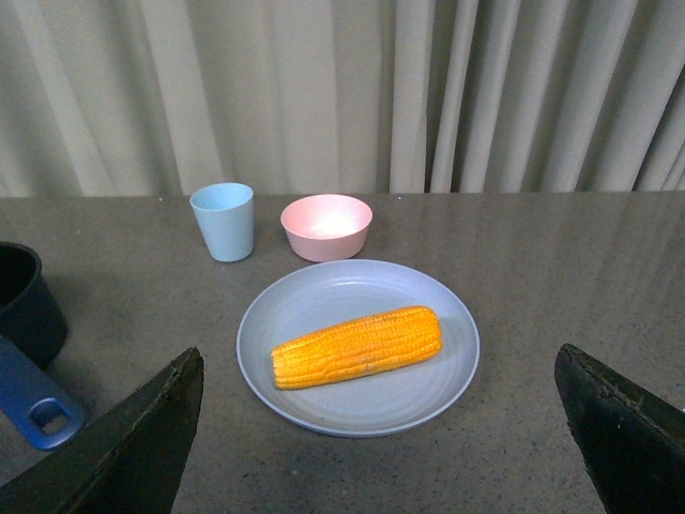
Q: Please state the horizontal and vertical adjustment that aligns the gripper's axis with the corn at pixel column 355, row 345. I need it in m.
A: Right 0.002 m and down 0.173 m
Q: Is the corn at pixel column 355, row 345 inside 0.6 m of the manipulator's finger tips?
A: Yep
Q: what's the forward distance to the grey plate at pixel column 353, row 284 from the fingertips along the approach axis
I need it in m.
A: 0.336 m
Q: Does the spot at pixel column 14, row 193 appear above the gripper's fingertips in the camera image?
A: Yep
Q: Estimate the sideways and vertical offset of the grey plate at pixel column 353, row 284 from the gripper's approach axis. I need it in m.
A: Right 0.003 m and down 0.198 m
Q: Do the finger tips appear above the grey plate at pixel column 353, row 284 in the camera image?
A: Nope
